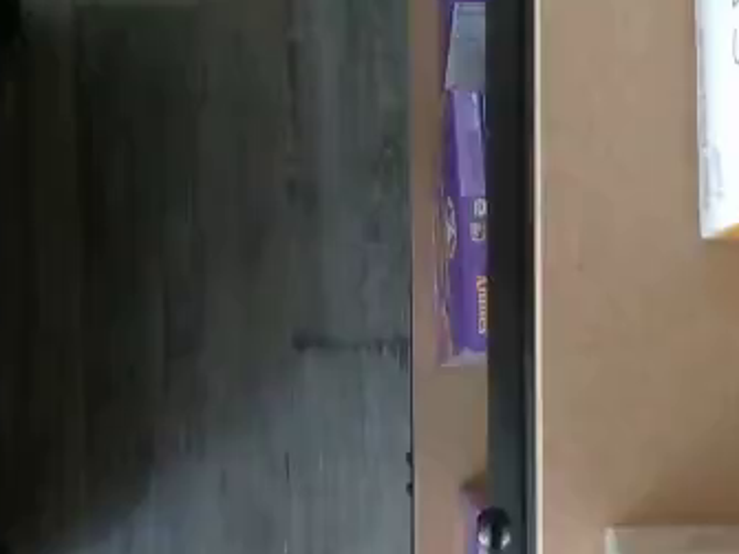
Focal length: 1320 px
| pixel (340, 365)-pixel (662, 464) closer to camera | pixel (662, 464) |
| pixel (715, 56) vs pixel (45, 382) farther | pixel (45, 382) |
| lens-to-pixel (391, 122) distance | 39.0 in |
